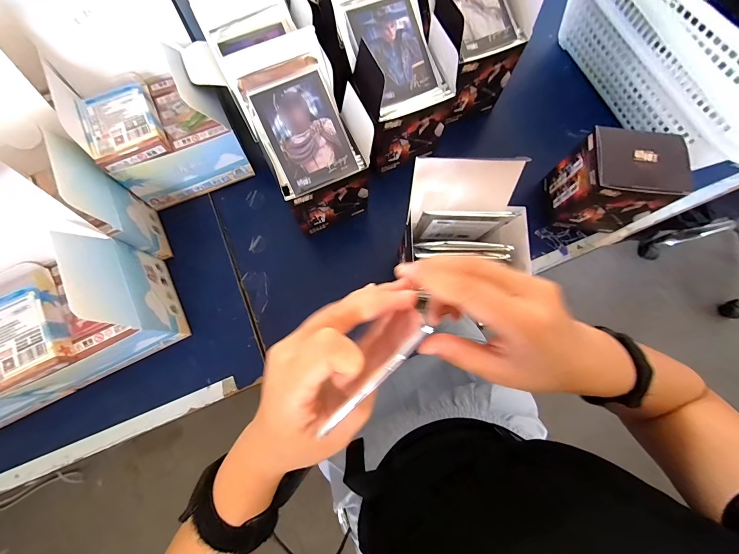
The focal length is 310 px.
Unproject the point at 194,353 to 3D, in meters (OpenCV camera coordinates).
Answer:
(-0.207, 0.090, 0.369)

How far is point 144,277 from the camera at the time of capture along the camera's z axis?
333mm

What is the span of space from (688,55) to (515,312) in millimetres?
407

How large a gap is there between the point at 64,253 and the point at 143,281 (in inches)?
2.65

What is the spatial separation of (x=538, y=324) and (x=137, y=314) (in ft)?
1.104

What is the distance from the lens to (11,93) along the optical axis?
28.4 cm

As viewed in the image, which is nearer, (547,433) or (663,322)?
(547,433)

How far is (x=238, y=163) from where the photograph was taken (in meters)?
0.398

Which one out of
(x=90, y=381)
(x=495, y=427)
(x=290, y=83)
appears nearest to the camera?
(x=290, y=83)

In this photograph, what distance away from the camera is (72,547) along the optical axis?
3.021 feet

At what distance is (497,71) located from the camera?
1.261 feet

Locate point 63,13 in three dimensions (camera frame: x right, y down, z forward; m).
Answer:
(-0.289, -0.249, 0.295)

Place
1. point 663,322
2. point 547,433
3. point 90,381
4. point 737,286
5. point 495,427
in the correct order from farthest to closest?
point 663,322
point 737,286
point 547,433
point 495,427
point 90,381

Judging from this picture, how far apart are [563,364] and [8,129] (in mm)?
505

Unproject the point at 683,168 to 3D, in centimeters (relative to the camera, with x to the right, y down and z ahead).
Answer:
(32.0, -11.1, 32.0)

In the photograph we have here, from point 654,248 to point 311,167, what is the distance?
135.8cm

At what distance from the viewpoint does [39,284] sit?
28.8cm

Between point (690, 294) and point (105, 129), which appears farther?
point (690, 294)

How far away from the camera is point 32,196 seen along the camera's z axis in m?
0.255

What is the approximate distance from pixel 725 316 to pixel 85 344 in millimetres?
1819

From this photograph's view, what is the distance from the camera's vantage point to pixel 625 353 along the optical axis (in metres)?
0.232

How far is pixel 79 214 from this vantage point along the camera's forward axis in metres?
0.285

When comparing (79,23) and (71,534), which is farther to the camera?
(71,534)
